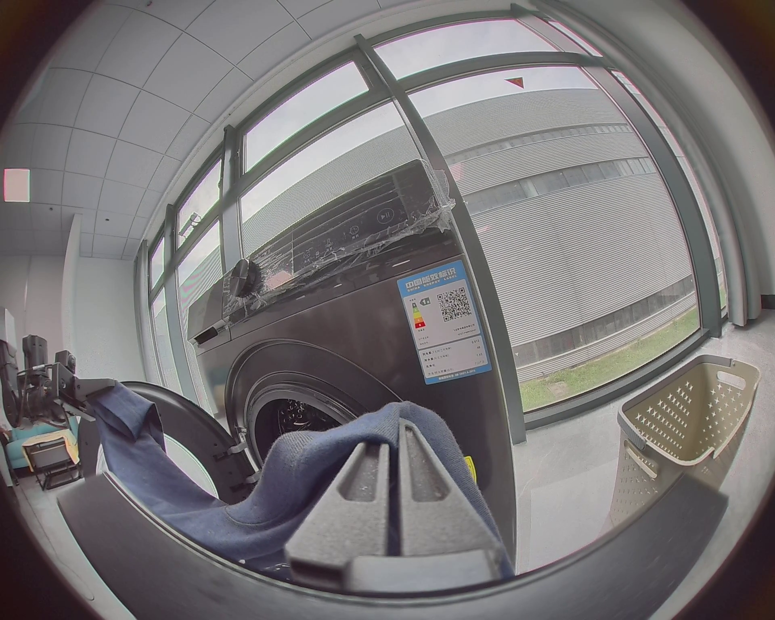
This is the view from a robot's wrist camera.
At its longest, the white care label at 445,326 measures roughly 10.9 cm.
The white care label at 445,326 measures 6.6 cm across.
The distance from the camera to the white care label at 445,326 is 19.8 cm.
